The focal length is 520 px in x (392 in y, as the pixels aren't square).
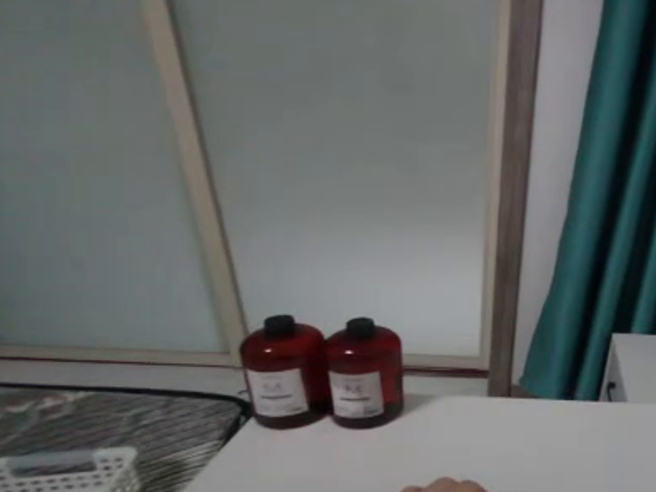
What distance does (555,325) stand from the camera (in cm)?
129.7

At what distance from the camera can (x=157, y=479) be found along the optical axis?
832mm

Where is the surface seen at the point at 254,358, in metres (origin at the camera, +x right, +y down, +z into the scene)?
(-0.062, 0.145, 0.590)

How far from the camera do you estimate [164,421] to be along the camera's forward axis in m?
0.980

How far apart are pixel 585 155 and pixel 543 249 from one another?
348mm

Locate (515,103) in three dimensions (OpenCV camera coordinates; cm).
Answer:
(39.2, -43.2, 114.2)

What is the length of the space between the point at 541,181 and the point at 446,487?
98.6 centimetres

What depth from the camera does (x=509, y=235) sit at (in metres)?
1.319

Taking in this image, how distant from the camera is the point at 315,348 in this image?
1.892 feet

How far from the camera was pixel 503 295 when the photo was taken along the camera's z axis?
56.83 inches

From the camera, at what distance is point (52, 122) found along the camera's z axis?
1837 millimetres

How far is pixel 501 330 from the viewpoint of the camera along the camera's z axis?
1.461 metres

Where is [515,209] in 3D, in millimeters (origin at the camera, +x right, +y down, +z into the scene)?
(435, -123, 1269)

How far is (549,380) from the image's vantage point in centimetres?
141.1
